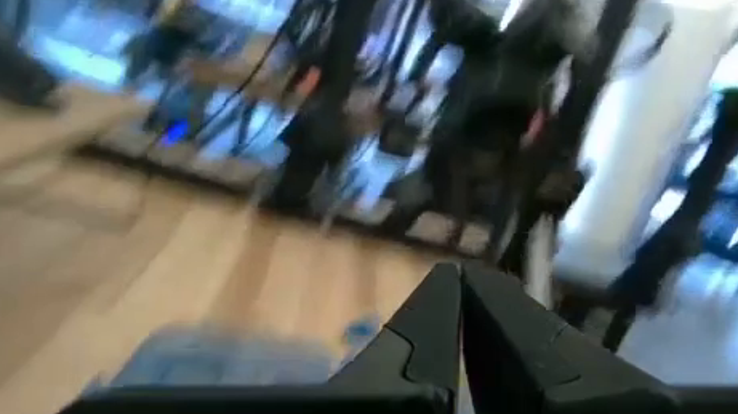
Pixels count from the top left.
[request] Determine the additional camera distance of the spot at pixel (x=665, y=365) over the spot at pixel (x=26, y=146). [m] Leave out the unit.
[reply] 2.571
[request] Determine the additional camera distance of the spot at pixel (x=202, y=363) over the spot at pixel (x=188, y=390). [m] Leave out the unit.
[reply] 0.381
[request] Determine the additional camera distance of the spot at pixel (x=605, y=53) over the spot at pixel (x=12, y=72). [m] Leave out the unit.
[reply] 0.328
[request] Distance from the spot at pixel (x=202, y=363) to the spot at pixel (x=605, y=53), in m? Leave out the unit.
[reply] 0.655
